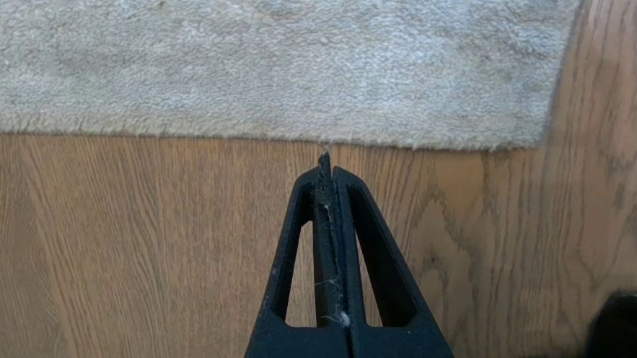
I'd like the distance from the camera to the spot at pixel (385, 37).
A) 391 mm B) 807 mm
A) 391 mm
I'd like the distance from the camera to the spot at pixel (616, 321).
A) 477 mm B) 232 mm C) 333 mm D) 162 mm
A) 477 mm
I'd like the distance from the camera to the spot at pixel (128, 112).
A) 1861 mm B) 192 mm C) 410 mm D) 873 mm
C) 410 mm
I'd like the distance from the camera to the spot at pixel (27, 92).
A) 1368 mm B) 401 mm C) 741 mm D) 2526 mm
B) 401 mm
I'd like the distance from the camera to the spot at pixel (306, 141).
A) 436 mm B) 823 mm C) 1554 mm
A) 436 mm
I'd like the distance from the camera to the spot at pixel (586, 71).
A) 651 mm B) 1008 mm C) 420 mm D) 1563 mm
C) 420 mm
